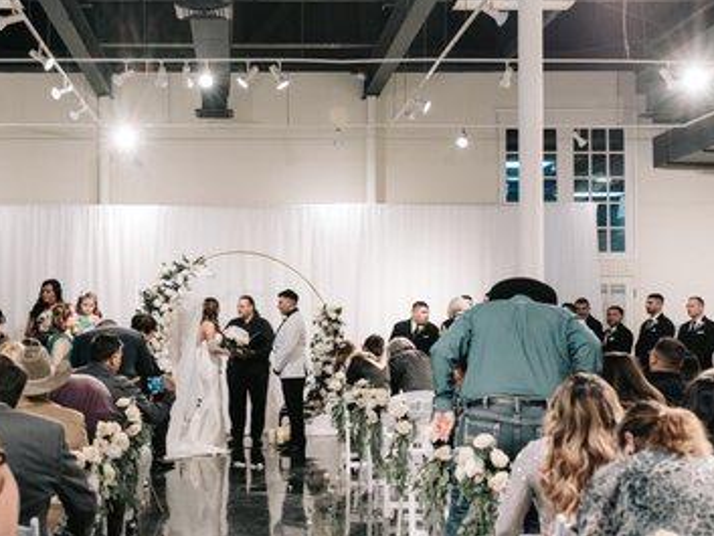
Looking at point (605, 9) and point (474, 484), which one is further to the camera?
point (605, 9)

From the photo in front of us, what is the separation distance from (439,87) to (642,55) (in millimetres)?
2764

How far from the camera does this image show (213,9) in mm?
12116

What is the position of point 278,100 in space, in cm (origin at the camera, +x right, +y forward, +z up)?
(-107, 1843, 227)

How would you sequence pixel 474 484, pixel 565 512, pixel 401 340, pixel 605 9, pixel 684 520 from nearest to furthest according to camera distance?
pixel 684 520 → pixel 565 512 → pixel 474 484 → pixel 401 340 → pixel 605 9

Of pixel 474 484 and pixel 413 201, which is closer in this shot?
pixel 474 484

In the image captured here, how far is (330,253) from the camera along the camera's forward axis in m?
17.3

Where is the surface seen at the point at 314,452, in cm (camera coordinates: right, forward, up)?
(-45, 1450, -194)

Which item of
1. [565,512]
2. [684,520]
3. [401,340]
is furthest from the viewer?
[401,340]

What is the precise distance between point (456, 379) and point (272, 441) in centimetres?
906

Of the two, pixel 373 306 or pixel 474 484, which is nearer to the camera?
pixel 474 484

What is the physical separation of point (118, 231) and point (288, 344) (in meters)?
4.39

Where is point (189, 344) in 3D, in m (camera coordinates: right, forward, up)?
(-1.93, 15.71, -0.89)

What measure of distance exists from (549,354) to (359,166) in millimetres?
12248

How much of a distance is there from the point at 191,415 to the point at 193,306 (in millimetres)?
2331

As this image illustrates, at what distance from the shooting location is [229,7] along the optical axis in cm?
1240

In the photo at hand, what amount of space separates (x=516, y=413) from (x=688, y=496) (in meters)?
2.64

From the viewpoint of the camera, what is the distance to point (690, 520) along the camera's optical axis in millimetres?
3652

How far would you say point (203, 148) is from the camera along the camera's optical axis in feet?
60.2

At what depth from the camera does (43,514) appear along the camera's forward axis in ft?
16.2

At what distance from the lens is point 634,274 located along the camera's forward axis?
61.3 ft

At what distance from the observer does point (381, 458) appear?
9118mm

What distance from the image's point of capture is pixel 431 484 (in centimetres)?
646
